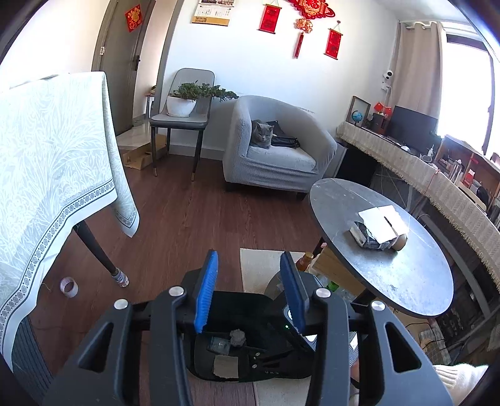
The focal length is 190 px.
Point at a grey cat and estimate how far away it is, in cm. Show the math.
Pixel: (261, 137)
Endpoints: (251, 131), (272, 136)
Size in the image = sqrt((272 - 251)**2 + (136 - 131)**2) = 22 px
Actual size ~ 12.4 cm
Depth = focal length * actual size / size in the image = 190 * 12.4 / 22 = 107.1 cm
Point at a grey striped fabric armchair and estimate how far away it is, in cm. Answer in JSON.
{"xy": [282, 168], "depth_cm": 120.3}
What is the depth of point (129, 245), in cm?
77.3
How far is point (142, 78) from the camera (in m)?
1.988
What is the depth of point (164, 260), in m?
0.766
